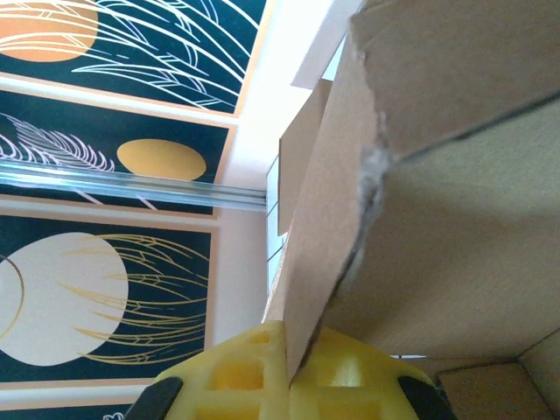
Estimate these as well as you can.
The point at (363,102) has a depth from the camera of 5.7 cm.
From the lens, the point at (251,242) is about 82.6 cm away.
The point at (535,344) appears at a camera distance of 16.4 cm.
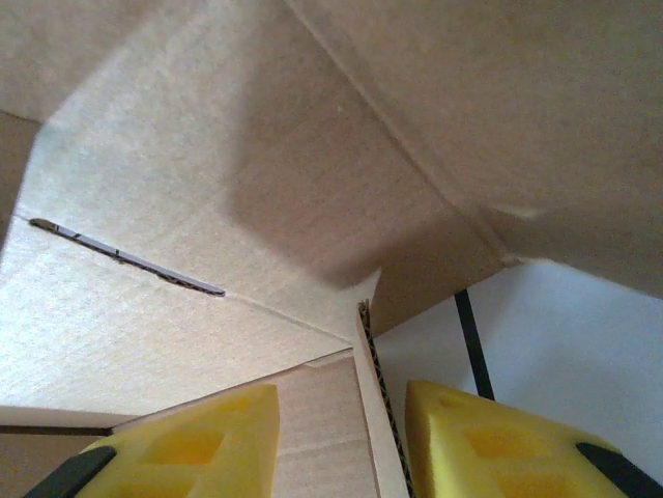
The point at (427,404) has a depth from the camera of 7.7 cm.
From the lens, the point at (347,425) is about 12.6 cm away.
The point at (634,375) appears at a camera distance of 9.0 cm.
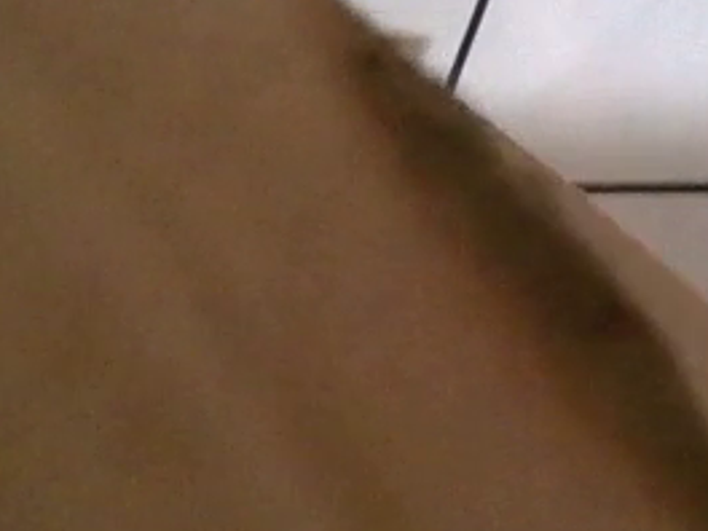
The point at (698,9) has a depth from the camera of 30.2 cm.
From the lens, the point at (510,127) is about 30.1 cm away.
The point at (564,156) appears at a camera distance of 28.6 cm.
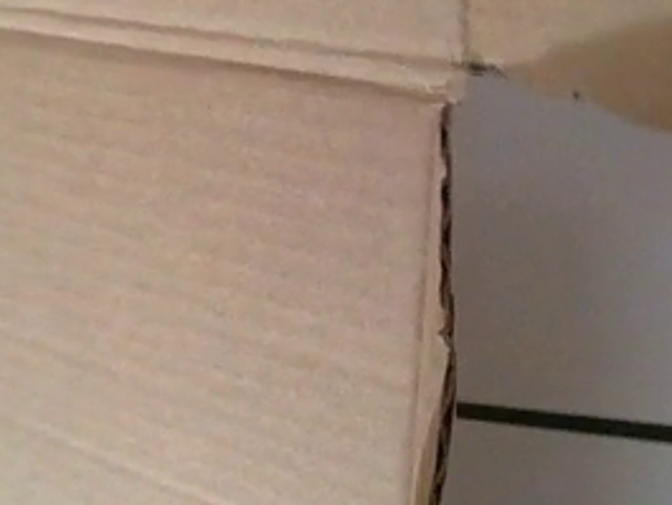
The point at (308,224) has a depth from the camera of 12.3 cm.
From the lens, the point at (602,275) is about 22.3 cm away.
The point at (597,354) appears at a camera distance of 22.0 cm.
